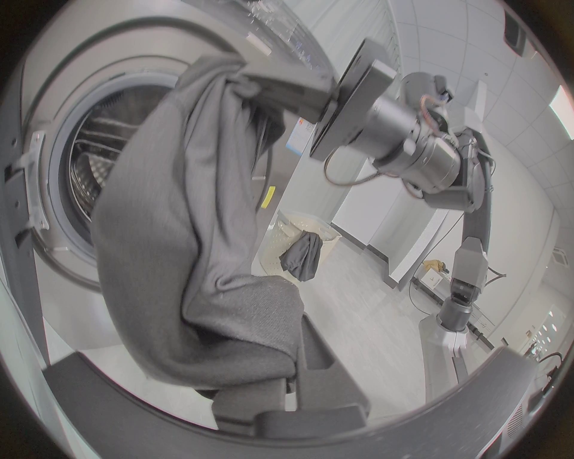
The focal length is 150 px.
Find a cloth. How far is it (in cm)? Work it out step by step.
Position in the image: (300, 260)
Opposite edges: (291, 274), (316, 234)
Apparent size = sqrt((316 - 291)^2 + (274 - 234)^2) = 47 px
True size: about 22.0 cm
Depth = focal length * true size / apparent size = 150 * 22.0 / 47 = 70.2 cm
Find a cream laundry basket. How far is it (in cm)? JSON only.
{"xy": [288, 228], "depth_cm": 74.5}
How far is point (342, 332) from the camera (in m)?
0.699
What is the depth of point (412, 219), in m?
2.009
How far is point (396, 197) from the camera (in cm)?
202.2
